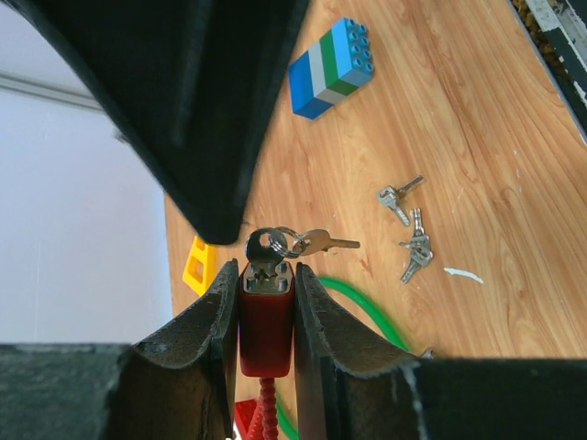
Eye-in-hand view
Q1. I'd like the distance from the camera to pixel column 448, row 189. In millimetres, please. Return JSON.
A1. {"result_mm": 339}

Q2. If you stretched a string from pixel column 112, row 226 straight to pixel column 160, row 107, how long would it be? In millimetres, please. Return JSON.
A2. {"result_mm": 758}

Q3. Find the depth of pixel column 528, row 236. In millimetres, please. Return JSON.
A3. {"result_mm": 288}

